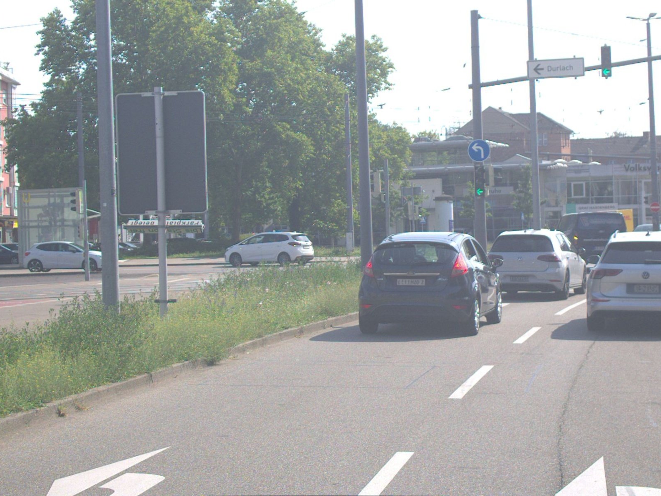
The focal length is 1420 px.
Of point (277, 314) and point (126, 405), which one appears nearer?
point (126, 405)

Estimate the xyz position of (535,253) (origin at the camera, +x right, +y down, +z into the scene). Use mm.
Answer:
(4146, 121, 28679)

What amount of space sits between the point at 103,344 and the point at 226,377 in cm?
165

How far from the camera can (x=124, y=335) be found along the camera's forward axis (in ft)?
44.3

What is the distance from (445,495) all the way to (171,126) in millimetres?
11298

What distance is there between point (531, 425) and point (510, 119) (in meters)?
27.1

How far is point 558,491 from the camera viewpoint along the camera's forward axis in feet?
27.5

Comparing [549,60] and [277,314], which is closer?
[277,314]

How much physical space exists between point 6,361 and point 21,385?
1739 mm

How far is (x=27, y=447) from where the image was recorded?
9.98m

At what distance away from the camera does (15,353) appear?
12.7 metres

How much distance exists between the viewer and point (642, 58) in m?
37.2

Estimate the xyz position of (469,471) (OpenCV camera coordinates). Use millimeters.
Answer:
(883, 1412, 9016)

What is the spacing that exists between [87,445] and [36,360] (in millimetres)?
2173

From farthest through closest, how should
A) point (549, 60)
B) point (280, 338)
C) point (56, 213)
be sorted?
point (56, 213), point (549, 60), point (280, 338)

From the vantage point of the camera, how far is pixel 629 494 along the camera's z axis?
817 cm

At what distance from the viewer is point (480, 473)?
8821mm

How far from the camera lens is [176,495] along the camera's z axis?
26.7 feet

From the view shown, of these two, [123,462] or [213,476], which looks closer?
[213,476]

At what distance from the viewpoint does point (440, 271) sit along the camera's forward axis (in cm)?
1913

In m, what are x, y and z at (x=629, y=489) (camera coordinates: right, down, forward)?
(1.75, 1.40, 8.30)

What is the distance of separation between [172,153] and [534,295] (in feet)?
44.3

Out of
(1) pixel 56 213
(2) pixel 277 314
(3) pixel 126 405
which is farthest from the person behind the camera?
(1) pixel 56 213
